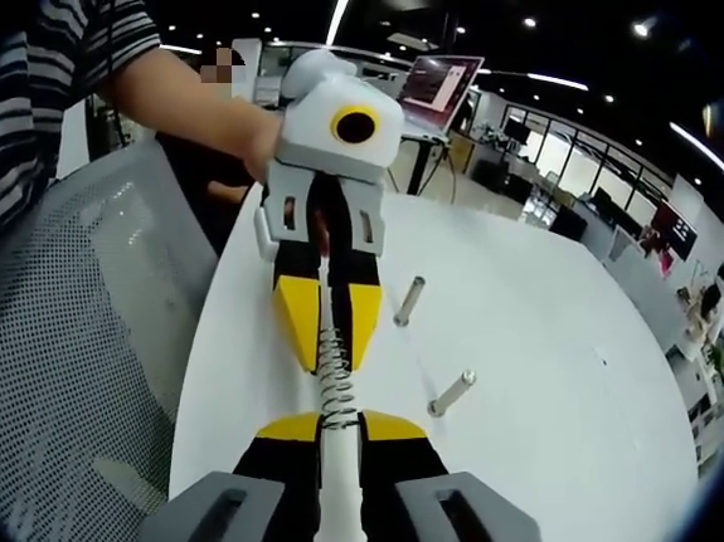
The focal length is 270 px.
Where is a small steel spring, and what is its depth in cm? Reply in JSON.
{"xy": [339, 415], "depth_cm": 12.0}
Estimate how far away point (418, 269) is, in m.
0.354
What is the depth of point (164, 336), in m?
0.211
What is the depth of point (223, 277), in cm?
28.8
